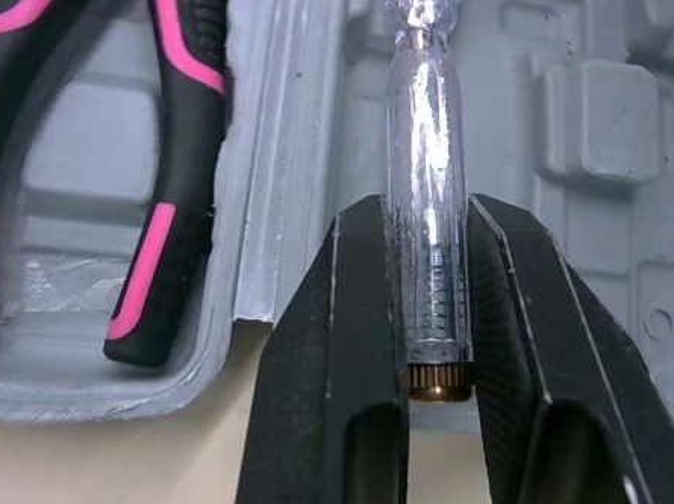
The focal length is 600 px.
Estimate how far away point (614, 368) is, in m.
0.06
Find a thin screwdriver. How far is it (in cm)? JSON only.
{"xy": [427, 179], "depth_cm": 9.9}
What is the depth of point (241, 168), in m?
0.11
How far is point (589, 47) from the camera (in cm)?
15.9
